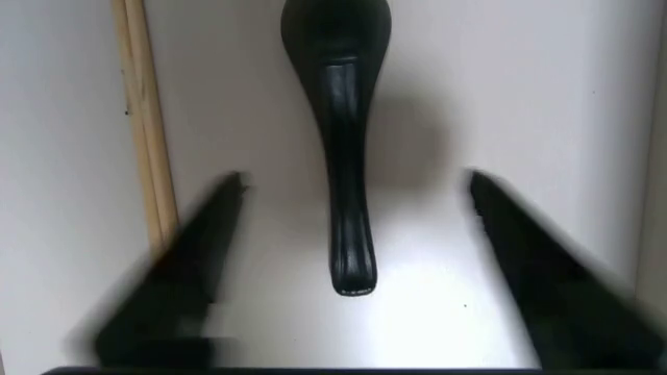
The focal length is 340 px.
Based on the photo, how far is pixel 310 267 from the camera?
192mm

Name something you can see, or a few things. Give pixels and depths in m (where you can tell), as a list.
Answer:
- spoon [344,156]
- chopsticks [146,135]: 0.174 m

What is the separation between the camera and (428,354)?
20.3 cm

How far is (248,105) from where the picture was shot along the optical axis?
17.0 centimetres

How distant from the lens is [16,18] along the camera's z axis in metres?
0.16

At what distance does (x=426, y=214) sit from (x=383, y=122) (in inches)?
2.10

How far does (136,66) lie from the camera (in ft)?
0.54

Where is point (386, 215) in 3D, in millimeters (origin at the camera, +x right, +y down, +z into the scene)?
(29, 15, 181)

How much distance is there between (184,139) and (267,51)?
62 mm

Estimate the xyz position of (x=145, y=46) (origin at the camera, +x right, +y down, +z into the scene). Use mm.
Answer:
(-90, -68, 162)

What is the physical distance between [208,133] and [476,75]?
135 mm

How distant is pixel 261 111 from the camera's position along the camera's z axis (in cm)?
17.0

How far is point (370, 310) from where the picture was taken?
0.647 feet

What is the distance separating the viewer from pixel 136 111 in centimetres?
17.1

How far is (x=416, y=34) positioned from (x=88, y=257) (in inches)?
8.56
